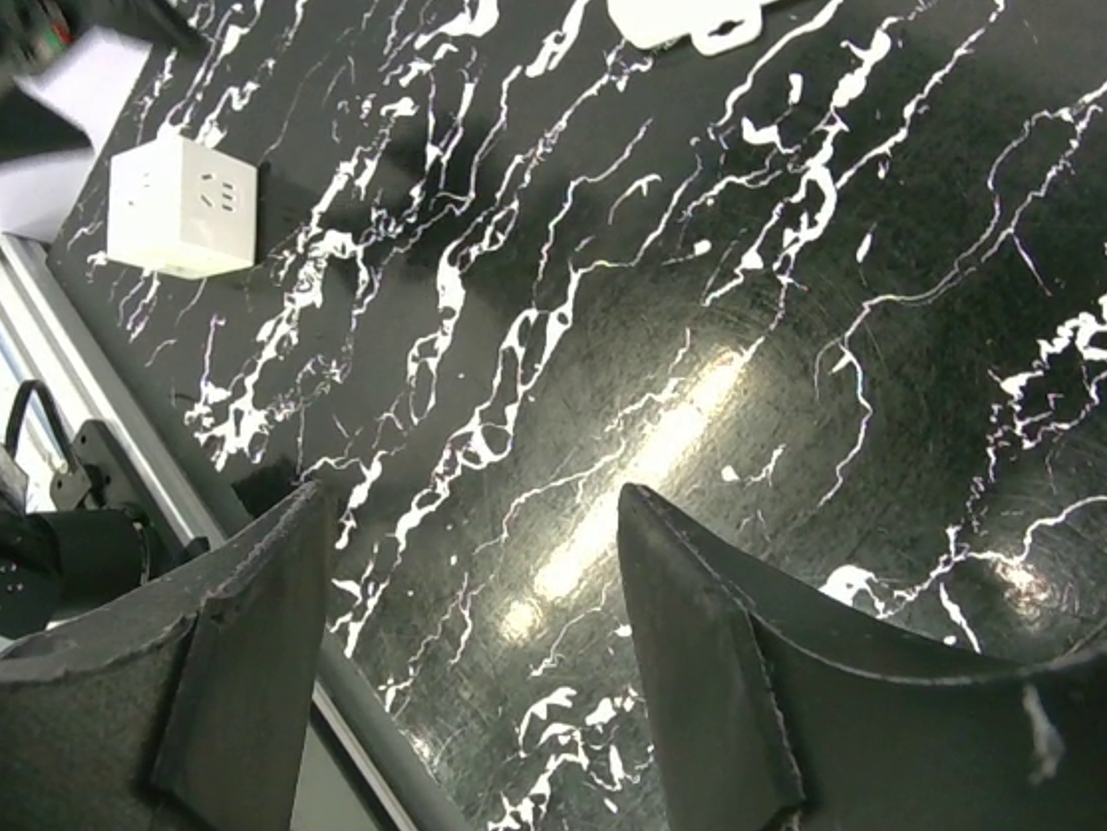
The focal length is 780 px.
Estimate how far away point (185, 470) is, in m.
0.47
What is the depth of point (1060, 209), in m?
0.25
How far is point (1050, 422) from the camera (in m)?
0.24
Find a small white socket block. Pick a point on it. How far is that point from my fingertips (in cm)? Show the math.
Where the fingertips would meet: at (473, 503), depth ≈ 14.9 cm
Small white socket block: at (181, 195), depth ≈ 40.6 cm
Forward = object depth - fingertip depth = 40.6 - 14.9 = 25.7 cm
Right of the fingertips ≈ -15.6 cm
Down from the fingertips ≈ -12.8 cm
Total distance = √(forward² + right² + down²) = √(25.7² + (-15.6)² + (-12.8)²) = 32.7 cm
